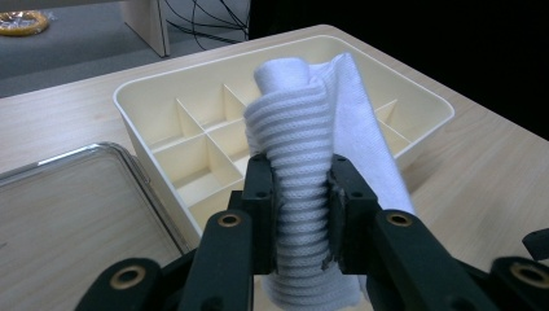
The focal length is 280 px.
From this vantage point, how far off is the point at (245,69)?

Approx. 12.9 inches

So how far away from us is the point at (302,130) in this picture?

Approx. 3.7 inches

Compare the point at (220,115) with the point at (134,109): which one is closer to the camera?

The point at (134,109)

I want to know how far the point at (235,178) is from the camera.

Approx. 9.8 inches

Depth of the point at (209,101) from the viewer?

Approx. 12.6 inches

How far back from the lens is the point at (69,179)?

Approx. 10.3 inches

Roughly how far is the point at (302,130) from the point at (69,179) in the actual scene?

Approx. 10.4 inches

